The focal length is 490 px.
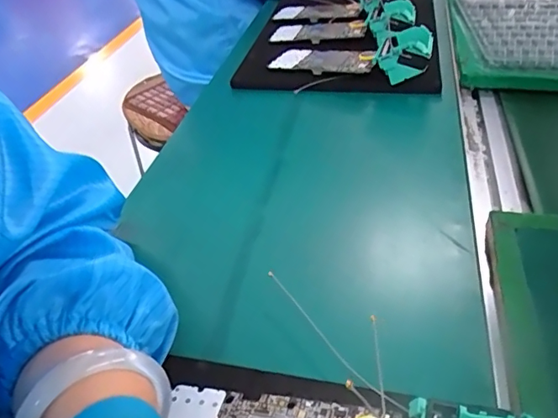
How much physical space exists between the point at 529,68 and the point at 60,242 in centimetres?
56.3

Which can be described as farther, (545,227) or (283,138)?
(283,138)

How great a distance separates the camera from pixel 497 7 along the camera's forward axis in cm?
73.1

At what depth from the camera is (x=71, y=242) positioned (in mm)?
289

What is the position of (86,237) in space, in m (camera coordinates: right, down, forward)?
(-0.110, 0.017, 0.292)

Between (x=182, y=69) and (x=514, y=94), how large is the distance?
2.070ft

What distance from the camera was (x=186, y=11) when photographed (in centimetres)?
90.0

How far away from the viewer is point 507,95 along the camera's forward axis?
56.5 cm

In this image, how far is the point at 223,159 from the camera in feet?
2.183

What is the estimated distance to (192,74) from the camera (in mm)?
957

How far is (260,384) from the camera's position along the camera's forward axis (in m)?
0.281

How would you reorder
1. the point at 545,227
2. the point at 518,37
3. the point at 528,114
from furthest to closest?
the point at 518,37, the point at 528,114, the point at 545,227

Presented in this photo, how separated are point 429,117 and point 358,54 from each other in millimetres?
131

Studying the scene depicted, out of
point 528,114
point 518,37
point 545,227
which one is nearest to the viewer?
point 545,227

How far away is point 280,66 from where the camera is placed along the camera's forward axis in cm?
62.5

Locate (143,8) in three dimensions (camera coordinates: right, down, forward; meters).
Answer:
(-0.257, -0.381, 0.956)

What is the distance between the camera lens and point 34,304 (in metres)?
0.241

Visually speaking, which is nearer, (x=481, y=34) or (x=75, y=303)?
(x=75, y=303)

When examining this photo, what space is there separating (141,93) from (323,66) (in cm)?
67.6

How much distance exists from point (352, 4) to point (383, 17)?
0.144m

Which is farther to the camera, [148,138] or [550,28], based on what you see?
[148,138]

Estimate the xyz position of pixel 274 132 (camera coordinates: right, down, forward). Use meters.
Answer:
(-0.005, -0.097, 0.621)

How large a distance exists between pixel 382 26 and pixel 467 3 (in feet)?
0.673
